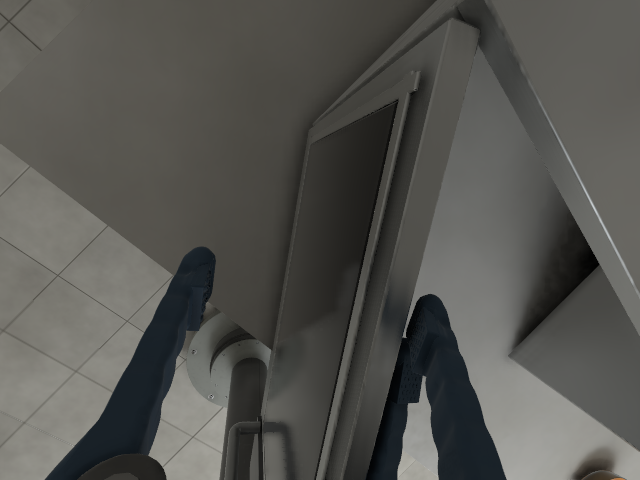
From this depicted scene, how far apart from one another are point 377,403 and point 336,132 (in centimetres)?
23.1

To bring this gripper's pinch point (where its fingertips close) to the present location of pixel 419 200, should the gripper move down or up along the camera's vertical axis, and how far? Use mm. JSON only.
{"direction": "up", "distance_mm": 53}

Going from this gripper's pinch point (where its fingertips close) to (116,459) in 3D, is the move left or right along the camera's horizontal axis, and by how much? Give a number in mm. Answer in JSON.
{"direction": "left", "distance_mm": 39}

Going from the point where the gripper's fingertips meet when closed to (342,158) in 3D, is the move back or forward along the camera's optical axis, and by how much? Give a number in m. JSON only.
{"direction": "forward", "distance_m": 0.073}

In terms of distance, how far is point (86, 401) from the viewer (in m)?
1.22

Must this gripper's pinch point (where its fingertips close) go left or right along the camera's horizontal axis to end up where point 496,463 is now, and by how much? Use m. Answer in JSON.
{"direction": "right", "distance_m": 0.053}

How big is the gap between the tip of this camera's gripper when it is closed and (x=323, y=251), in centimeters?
9.6

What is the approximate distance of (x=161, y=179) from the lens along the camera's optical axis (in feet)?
1.41

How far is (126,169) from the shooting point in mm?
415

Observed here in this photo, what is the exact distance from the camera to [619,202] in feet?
0.53

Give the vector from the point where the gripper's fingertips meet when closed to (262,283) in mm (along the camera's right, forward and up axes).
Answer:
(-99, 326, -44)

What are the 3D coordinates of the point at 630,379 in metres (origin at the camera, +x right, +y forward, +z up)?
(0.554, 0.505, -0.249)

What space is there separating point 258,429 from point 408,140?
0.57m

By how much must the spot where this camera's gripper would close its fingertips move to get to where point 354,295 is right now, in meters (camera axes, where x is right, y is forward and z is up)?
(0.026, 0.009, -0.003)

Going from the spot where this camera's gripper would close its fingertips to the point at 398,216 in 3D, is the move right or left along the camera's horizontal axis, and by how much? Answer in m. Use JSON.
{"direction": "right", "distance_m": 0.044}

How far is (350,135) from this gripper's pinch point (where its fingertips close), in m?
0.14

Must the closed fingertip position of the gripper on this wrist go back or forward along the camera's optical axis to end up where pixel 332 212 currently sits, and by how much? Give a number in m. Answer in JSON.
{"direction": "forward", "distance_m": 0.081}

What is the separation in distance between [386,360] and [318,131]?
310 mm

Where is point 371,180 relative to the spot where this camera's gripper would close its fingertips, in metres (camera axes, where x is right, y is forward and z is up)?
(0.036, 0.006, 0.071)

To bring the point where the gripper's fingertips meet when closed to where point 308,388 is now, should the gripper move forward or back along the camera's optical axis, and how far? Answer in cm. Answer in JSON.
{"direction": "forward", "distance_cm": 8.3}
